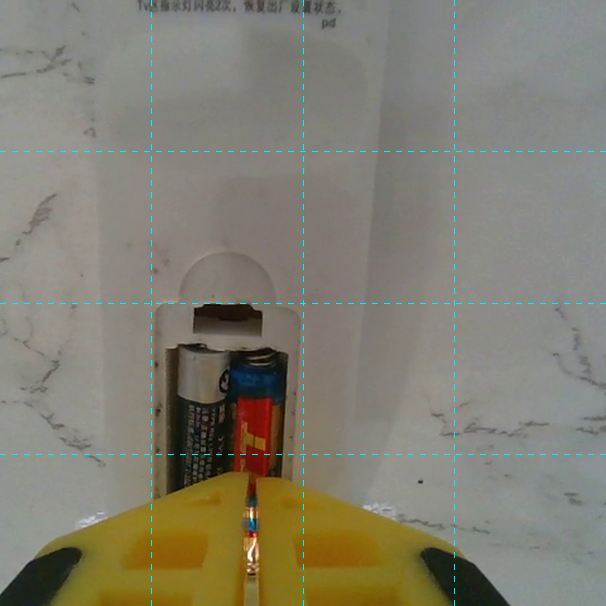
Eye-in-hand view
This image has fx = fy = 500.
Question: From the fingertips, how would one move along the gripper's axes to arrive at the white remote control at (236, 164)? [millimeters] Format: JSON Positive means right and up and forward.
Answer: {"right_mm": -3, "up_mm": 59, "forward_mm": 12}

